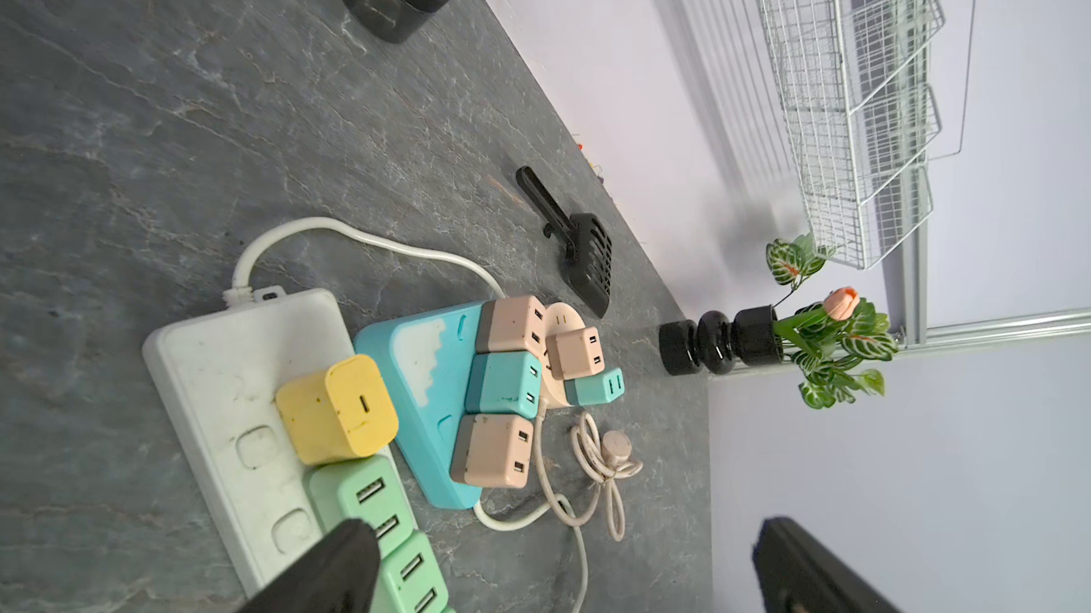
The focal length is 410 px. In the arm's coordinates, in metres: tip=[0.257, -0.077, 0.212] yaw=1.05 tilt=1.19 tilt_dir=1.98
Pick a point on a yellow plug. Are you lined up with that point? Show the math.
Yellow plug: pixel (337, 411)
Spot straight below the gripper: (249, 512)
Gap right in the image ≈ 0.007 m
Gap up in the image ≈ 0.038 m
Image right, in the arm's axes = (cos(yaw), sin(yaw)) = (cos(1.05), sin(1.05)) = (0.498, 0.867)
Image up, in the arm's axes = (-sin(yaw), cos(yaw)) = (-0.867, 0.498)
Move = gap right × image right + gap up × image up = 0.007 × (0.498, 0.867) + 0.038 × (-0.867, 0.498) = (-0.029, 0.025) m
Target = tip + move = (0.257, -0.077) + (-0.029, 0.025) = (0.228, -0.052) m
Length of the move = √((-0.029)² + 0.025²) = 0.038 m
Lined up (within 0.02 m)? 0.038 ≥ 0.02, so no
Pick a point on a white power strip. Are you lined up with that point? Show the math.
White power strip: pixel (220, 360)
Spot straight below the gripper: (249, 512)
Gap right in the image ≈ -0.025 m
Gap up in the image ≈ 0.059 m
Image right, in the arm's axes = (cos(yaw), sin(yaw)) = (cos(1.05), sin(1.05)) = (0.498, 0.867)
Image up, in the arm's axes = (-sin(yaw), cos(yaw)) = (-0.867, 0.498)
Move = gap right × image right + gap up × image up = -0.025 × (0.498, 0.867) + 0.059 × (-0.867, 0.498) = (-0.064, 0.008) m
Target = tip + move = (0.257, -0.077) + (-0.064, 0.008) = (0.193, -0.069) m
Length of the move = √((-0.064)² + 0.008²) = 0.064 m
Lined up (within 0.02 m)? 0.064 ≥ 0.02, so no
